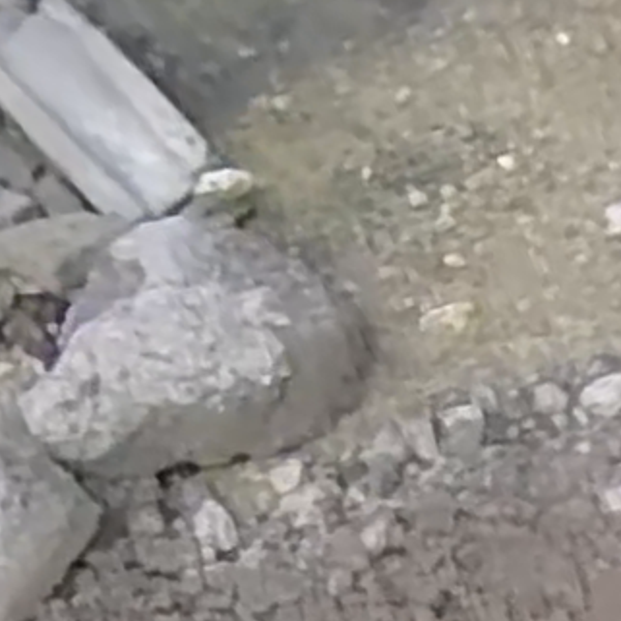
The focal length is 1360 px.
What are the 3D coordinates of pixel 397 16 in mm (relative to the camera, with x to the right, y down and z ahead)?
(80, -266, 1265)

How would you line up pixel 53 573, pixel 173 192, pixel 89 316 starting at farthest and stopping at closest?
1. pixel 173 192
2. pixel 89 316
3. pixel 53 573

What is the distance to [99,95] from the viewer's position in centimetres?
109.4

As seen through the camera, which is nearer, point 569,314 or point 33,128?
point 569,314

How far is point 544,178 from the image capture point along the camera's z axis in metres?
1.077

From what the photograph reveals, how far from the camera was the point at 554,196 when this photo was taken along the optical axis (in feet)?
3.497

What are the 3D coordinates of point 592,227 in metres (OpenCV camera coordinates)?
(0.216, -0.064, 1.039)

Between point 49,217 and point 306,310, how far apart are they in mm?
264

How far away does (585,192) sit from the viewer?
1067mm

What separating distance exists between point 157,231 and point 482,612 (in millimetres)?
342

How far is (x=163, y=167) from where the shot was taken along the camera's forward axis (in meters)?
1.089

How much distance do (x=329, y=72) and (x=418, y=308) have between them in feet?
0.958

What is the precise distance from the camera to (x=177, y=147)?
1092 millimetres

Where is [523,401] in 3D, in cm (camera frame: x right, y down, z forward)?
(14.5, 6.2, 92.0)

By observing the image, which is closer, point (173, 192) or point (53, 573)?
point (53, 573)

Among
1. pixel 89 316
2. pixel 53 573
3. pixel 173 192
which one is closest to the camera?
pixel 53 573

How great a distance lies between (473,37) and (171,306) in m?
0.485

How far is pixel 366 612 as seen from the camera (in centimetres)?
80.4

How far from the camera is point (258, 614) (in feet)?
2.710

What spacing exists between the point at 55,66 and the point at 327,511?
46.2cm

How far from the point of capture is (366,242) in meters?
1.048

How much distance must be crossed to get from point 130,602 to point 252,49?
568mm
